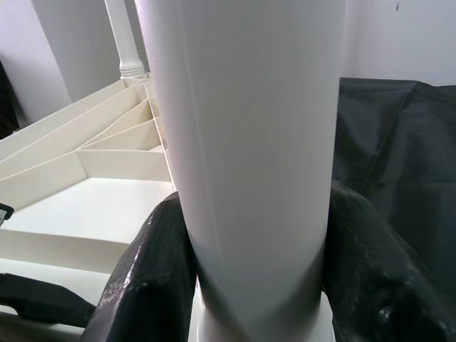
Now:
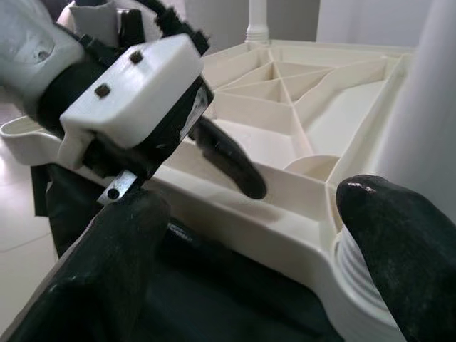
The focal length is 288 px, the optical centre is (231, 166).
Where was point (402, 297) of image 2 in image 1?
on the gripper
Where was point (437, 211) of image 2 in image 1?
on the gripper
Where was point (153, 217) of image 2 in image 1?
on the gripper
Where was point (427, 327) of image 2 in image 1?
on the gripper
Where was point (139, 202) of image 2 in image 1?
on the gripper
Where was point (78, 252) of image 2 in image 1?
on the gripper
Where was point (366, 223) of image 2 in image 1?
on the gripper
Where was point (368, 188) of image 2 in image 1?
on the gripper
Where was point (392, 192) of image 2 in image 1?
on the gripper
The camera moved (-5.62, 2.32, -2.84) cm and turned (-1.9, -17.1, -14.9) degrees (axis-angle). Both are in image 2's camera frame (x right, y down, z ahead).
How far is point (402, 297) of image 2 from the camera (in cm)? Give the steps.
In image 1: it moves with the camera, so can't triangulate
Depth by eye ≈ 6.6 cm
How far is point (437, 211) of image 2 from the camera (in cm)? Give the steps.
In image 1: it moves with the camera, so can't triangulate
Depth by eye ≈ 6.9 cm
